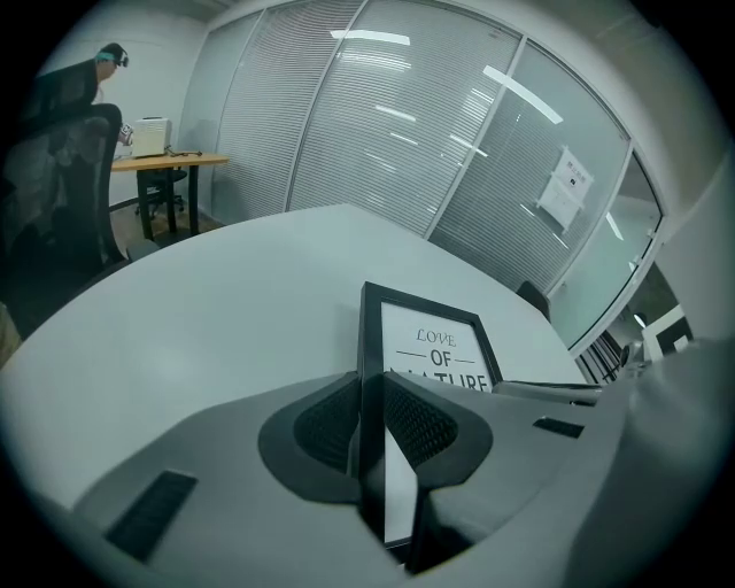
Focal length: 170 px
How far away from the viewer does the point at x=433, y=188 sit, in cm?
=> 99.5 cm, roughly.
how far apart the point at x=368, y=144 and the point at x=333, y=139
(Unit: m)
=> About 0.256 m, straight-line.
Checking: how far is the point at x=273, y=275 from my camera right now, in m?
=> That's 0.199 m.
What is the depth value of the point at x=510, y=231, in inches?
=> Approximately 38.5 in.
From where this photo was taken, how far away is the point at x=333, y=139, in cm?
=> The depth is 96.9 cm.
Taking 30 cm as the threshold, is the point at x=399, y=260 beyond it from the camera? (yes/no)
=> Yes
